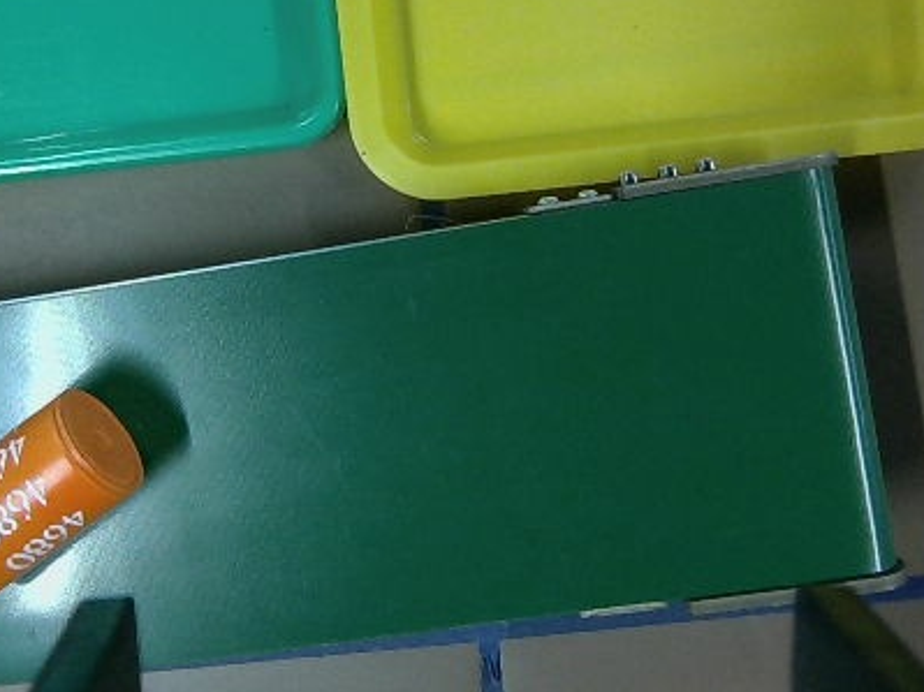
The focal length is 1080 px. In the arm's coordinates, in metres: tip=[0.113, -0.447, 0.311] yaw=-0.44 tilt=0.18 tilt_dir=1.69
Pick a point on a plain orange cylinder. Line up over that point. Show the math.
Plain orange cylinder: at (22, 501)
Spot straight below the gripper: (480, 409)
Gap right in the image ≈ -0.169 m
Gap up in the image ≈ -0.029 m
Image right, in the arm's axes = (cos(yaw), sin(yaw)) = (cos(-0.44), sin(-0.44)) = (0.905, -0.426)
Image up, in the arm's axes = (-sin(yaw), cos(yaw)) = (0.426, 0.905)
Move = gap right * image right + gap up * image up = -0.169 * (0.905, -0.426) + (-0.029) * (0.426, 0.905) = (-0.165, 0.046) m
Target = tip + move = (0.113, -0.447) + (-0.165, 0.046) = (-0.052, -0.401) m
Length of the move = sqrt((-0.165)^2 + 0.046^2) = 0.171 m
Lined up already (within 0.02 m)? 0.171 >= 0.02, so no
